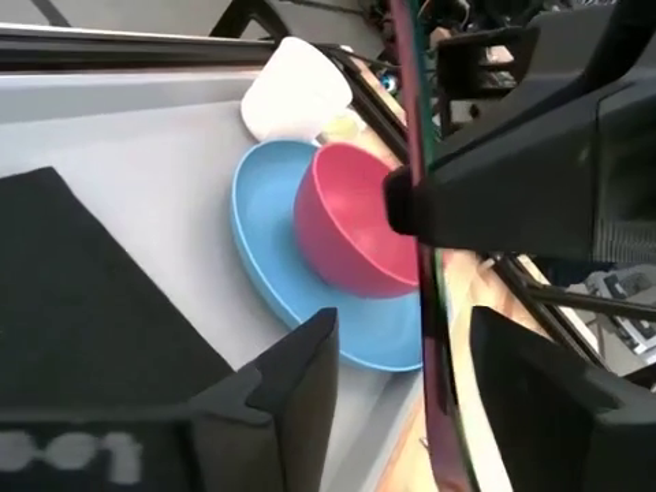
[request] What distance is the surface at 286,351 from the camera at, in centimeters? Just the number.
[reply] 8.1
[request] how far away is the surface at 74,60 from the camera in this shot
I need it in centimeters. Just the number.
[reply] 35.6
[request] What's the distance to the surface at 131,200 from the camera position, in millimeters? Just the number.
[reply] 325
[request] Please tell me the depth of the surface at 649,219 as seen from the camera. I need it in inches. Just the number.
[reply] 3.2
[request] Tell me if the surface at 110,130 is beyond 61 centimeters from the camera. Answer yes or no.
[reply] No
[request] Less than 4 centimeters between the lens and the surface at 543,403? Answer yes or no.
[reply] No
